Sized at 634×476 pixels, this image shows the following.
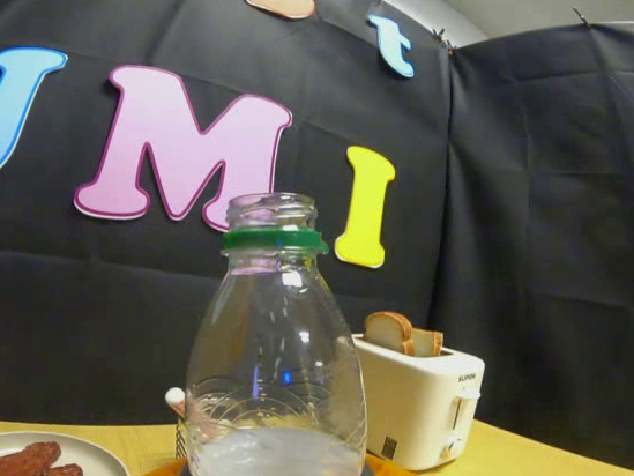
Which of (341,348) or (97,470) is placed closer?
(341,348)

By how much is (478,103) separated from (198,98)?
3.159ft

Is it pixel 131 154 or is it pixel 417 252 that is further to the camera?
pixel 417 252

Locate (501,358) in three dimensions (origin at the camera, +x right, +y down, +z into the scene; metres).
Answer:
(0.509, 0.347, 0.890)

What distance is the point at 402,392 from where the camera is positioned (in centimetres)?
40.0

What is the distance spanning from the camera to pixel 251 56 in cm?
66.6

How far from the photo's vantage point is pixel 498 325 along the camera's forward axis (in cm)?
92.5

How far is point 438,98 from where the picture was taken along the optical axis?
1.122 m

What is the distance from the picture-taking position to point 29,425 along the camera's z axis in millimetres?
338

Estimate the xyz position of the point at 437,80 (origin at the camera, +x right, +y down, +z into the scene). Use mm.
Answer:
(406, -627, 1137)

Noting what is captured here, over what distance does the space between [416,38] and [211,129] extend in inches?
37.37

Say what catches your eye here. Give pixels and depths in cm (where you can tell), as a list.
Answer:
- clear plastic bottle (276, 418)
- white toaster (418, 401): 38.1 cm

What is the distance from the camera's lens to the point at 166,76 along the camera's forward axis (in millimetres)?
546

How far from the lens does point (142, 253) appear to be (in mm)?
497

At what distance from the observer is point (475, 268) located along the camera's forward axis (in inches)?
39.90

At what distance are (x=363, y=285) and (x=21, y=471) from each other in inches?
28.21

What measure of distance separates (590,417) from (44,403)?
1.143 m

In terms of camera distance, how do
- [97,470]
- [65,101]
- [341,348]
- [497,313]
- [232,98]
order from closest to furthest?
1. [341,348]
2. [97,470]
3. [65,101]
4. [232,98]
5. [497,313]
